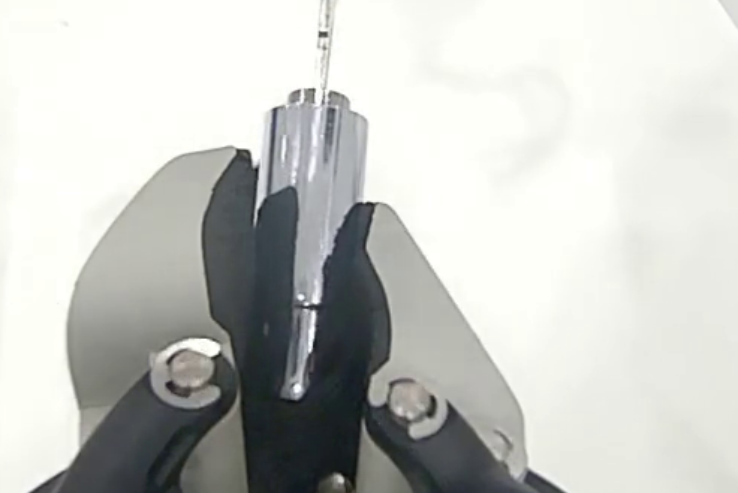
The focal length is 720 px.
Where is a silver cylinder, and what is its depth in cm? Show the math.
Pixel: (315, 138)
Edges: (289, 399), (320, 97)
Size in pixels = sqrt((320 - 289)**2 + (399 - 97)**2) = 304 px
Real size ~ 5.1 cm
Depth = focal length * real size / size in pixels = 720 * 5.1 / 304 = 12.1 cm
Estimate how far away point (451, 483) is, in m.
0.077
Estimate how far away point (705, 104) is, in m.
0.333
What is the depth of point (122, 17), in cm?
37.8
